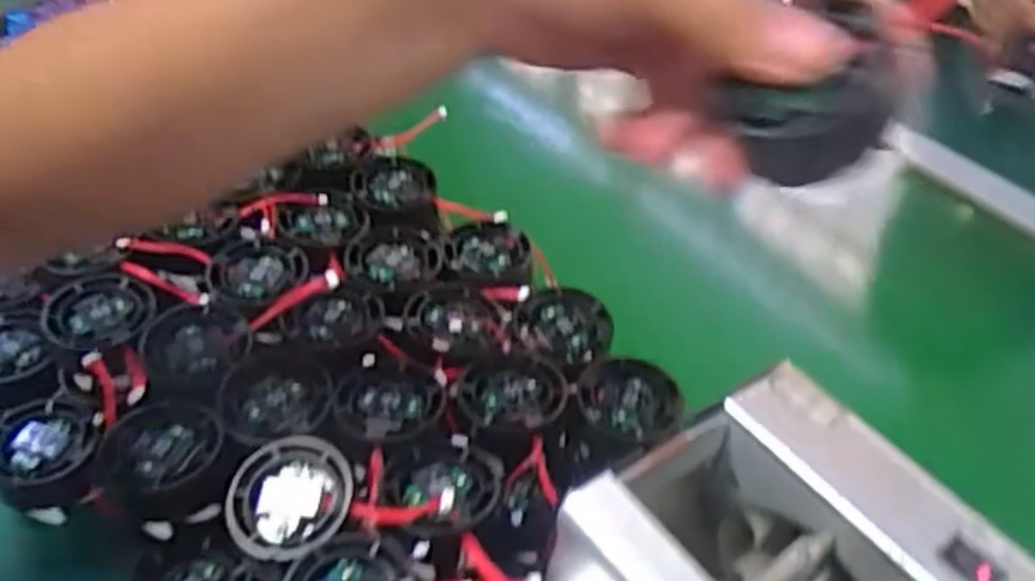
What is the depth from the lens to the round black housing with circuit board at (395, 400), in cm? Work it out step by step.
Opposite edges: (333, 405), (444, 405)
Actual span across the view ≈ 5.3 cm
Span in pixels = 444 - 333 = 111 px
Focal length ≈ 940 px
Distance from the camera = focal length × actual span / span in pixels = 940 × 5.3 / 111 = 44.9 cm
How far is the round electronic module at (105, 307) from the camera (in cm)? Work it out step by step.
Opposite edges: (40, 320), (156, 305)
Actual span across the view ≈ 5.9 cm
Span in pixels = √((156 - 40)² + (320 - 305)²) = 117 px
Distance from the camera = focal length × actual span / span in pixels = 940 × 5.9 / 117 = 47.4 cm
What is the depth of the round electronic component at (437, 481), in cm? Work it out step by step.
Opposite edges: (384, 490), (501, 489)
Actual span across the view ≈ 5.2 cm
Span in pixels = √((501 - 384)² + (490 - 489)²) = 117 px
Distance from the camera = focal length × actual span / span in pixels = 940 × 5.2 / 117 = 41.8 cm
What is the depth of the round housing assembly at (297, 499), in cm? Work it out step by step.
Opposite edges: (225, 498), (351, 498)
Actual span across the view ≈ 5.4 cm
Span in pixels = 351 - 225 = 126 px
Distance from the camera = focal length × actual span / span in pixels = 940 × 5.4 / 126 = 40.3 cm
